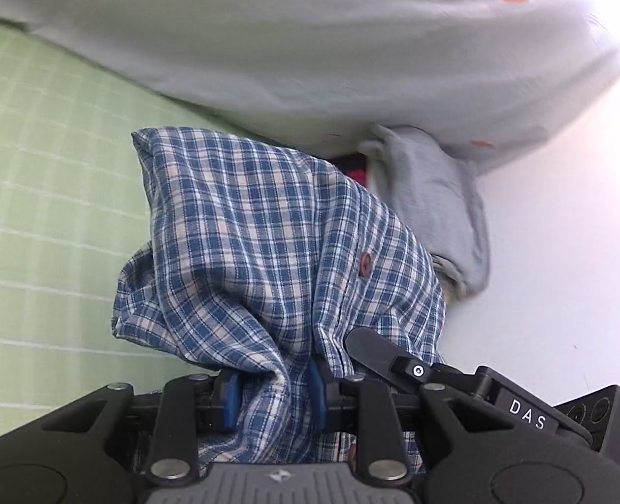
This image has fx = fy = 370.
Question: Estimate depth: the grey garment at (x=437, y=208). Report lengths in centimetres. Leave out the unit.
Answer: 53.0

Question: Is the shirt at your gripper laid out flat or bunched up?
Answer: Bunched up

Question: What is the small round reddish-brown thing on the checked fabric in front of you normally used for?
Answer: It is a button, used to fasten a garment closed.

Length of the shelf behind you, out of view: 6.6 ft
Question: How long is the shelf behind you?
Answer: The shelf behind me is 6.6 ft long.

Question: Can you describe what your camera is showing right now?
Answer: My gripper is around a blue and white plaid shirt above a pale green checked surface, with grey fabric behind it.

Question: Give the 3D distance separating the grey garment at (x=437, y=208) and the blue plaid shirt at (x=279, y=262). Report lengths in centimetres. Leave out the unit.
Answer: 44.7

